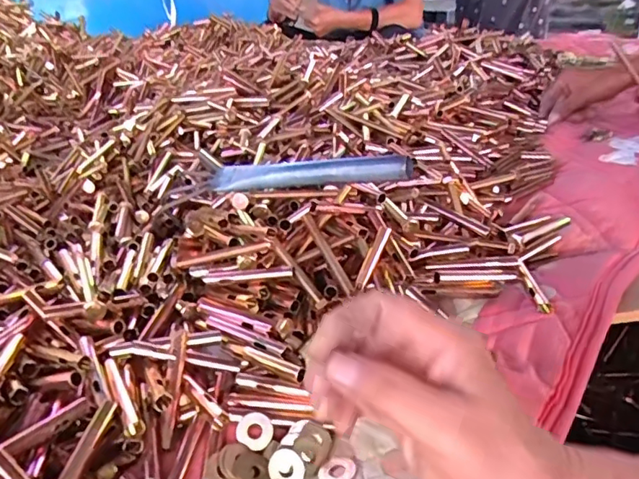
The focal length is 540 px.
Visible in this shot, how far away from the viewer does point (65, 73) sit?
1259 millimetres

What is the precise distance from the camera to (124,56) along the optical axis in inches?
50.09

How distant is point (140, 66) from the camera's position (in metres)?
1.231

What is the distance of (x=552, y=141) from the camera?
32.39 inches

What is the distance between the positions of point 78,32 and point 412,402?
1477mm

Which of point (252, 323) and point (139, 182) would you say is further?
point (139, 182)

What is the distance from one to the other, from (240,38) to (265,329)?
1.180m

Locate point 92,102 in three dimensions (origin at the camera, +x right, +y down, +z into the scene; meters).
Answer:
(-0.484, -0.293, 1.162)

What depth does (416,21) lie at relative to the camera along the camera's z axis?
5.843 feet

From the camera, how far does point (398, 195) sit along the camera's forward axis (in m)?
0.567

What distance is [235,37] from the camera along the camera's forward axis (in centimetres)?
143.5

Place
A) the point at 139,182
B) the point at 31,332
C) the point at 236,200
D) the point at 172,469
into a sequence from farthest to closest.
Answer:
the point at 139,182 > the point at 236,200 > the point at 31,332 > the point at 172,469

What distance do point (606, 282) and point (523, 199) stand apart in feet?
0.632

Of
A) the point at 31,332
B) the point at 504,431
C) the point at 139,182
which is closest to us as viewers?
the point at 504,431

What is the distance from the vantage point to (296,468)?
0.351 metres

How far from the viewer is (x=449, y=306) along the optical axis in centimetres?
46.5

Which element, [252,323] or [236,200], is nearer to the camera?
[252,323]

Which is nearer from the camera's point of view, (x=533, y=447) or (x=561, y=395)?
(x=533, y=447)

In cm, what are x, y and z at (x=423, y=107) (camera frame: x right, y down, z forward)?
(14.5, -18.3, 75.6)

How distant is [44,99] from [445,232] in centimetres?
104.2

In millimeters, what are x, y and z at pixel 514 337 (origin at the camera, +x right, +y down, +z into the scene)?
(153, 77, 427)

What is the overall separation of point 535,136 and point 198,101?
53.3cm

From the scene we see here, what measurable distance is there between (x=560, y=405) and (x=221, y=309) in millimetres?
275
